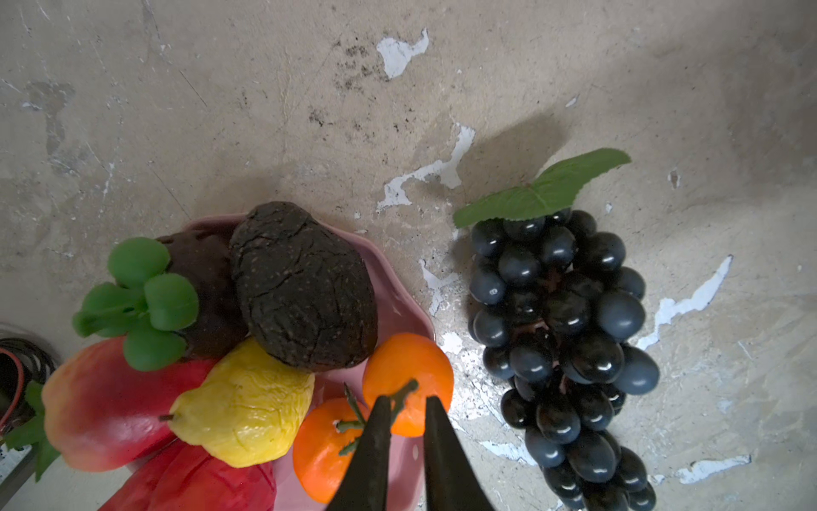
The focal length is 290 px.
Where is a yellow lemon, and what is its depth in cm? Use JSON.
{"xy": [242, 414], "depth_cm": 12.2}
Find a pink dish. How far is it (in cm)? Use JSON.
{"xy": [401, 316], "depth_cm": 16.3}
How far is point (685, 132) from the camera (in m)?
0.159
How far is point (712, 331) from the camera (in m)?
0.166
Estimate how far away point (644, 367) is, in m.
0.115
